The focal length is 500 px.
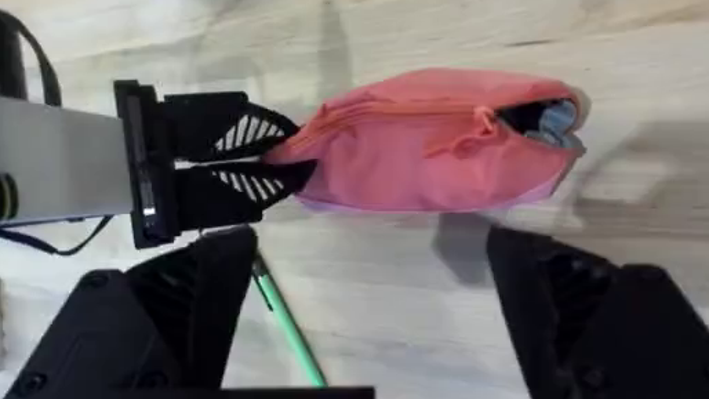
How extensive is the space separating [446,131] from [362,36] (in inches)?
5.97

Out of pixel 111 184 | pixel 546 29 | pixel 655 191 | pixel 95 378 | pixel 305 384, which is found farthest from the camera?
pixel 305 384

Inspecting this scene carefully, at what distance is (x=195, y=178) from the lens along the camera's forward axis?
0.327 m

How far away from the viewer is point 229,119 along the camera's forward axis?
0.331 m

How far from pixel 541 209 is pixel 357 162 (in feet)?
0.437

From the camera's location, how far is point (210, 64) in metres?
0.499

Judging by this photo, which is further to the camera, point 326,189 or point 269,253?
point 269,253

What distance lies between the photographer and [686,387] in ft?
0.328

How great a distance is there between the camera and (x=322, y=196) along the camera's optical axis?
1.269 feet

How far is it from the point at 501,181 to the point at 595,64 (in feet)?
0.379

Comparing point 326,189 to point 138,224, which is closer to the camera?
point 138,224

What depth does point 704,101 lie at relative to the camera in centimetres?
30.5

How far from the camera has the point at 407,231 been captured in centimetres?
40.0

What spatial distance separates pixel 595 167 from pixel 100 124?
1.004 feet

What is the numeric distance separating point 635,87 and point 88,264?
0.578 meters

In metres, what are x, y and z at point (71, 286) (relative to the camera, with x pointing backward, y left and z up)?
(-0.609, 0.337, -0.104)

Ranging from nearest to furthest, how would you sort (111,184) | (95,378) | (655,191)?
(95,378), (111,184), (655,191)

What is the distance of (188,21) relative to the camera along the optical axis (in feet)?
1.680

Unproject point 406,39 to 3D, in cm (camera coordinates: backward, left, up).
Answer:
(-39.9, -4.1, 12.7)

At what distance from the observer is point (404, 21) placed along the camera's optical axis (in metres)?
0.399

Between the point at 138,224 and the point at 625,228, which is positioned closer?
the point at 138,224

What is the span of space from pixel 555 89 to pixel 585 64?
0.067 meters

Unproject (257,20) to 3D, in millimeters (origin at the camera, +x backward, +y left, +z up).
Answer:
(-470, 90, 166)
